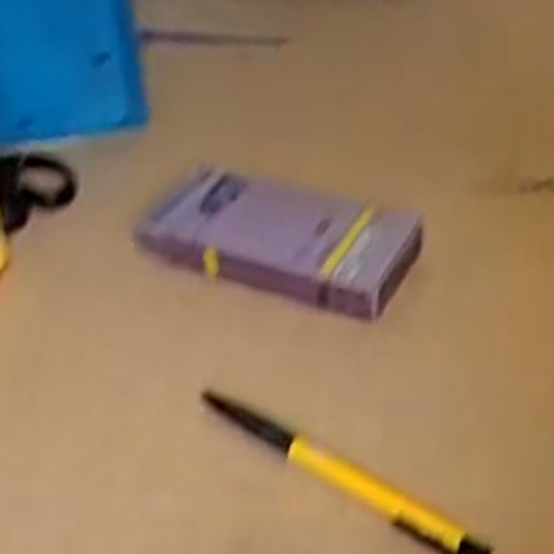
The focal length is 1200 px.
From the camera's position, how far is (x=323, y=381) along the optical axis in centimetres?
51.3

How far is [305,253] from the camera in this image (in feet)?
1.826

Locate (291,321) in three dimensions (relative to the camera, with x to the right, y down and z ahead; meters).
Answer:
(0.007, 0.020, 0.538)

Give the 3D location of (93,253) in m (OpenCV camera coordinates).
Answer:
(-0.089, -0.011, 0.595)

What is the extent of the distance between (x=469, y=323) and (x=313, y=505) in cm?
12.9

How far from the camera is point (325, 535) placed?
45.1 cm

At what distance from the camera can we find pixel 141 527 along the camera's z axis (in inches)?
18.06

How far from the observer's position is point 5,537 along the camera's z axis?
466 millimetres

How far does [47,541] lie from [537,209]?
0.296 meters

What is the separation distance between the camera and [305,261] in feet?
1.826

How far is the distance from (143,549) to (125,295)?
154 millimetres

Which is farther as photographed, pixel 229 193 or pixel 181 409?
pixel 229 193

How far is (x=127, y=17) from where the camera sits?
665 millimetres

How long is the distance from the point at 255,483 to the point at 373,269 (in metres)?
0.122

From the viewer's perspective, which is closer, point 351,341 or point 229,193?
point 351,341

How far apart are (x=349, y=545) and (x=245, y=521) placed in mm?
42

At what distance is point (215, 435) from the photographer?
0.493 meters

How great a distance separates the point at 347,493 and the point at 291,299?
0.397ft

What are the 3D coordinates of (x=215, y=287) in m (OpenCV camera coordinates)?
(-0.029, 0.005, 0.570)

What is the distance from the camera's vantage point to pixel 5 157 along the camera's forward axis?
680 millimetres
